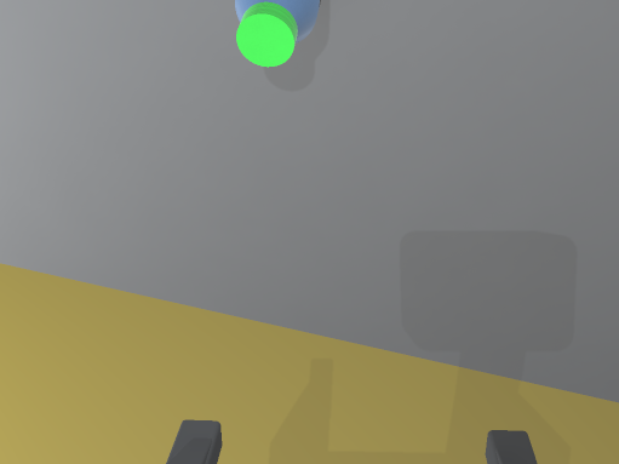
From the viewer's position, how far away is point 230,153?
548 millimetres

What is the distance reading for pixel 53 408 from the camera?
0.641 meters

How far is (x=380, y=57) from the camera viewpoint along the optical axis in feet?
1.543

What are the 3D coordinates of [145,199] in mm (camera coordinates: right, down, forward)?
(-143, -29, 597)

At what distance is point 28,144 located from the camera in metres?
0.568

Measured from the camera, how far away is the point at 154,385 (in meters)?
0.678

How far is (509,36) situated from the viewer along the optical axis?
1.466 ft

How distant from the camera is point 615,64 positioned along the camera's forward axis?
45.1cm

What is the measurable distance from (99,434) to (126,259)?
0.532ft

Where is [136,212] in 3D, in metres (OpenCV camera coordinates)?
(-0.155, -0.018, 0.610)

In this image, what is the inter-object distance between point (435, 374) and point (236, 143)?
0.379 m

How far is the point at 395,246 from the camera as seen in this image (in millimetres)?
601

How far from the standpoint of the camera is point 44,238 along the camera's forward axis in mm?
648

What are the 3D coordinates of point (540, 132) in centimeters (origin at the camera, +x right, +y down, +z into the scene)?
(17.5, -7.5, 49.8)
